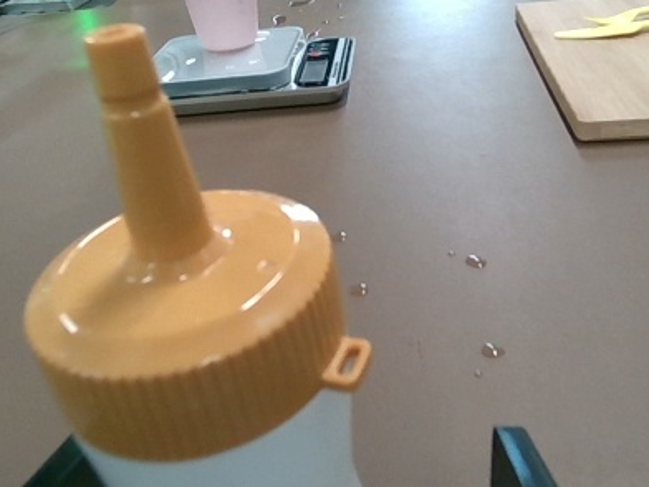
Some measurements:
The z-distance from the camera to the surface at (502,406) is 10.8 inches.
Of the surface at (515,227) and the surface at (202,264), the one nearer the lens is the surface at (202,264).
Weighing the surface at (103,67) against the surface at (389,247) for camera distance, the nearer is the surface at (103,67).
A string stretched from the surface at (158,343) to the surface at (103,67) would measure 1.6 inches.
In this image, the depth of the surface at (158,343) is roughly 3.7 inches.
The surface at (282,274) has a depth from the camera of 4.0 inches.
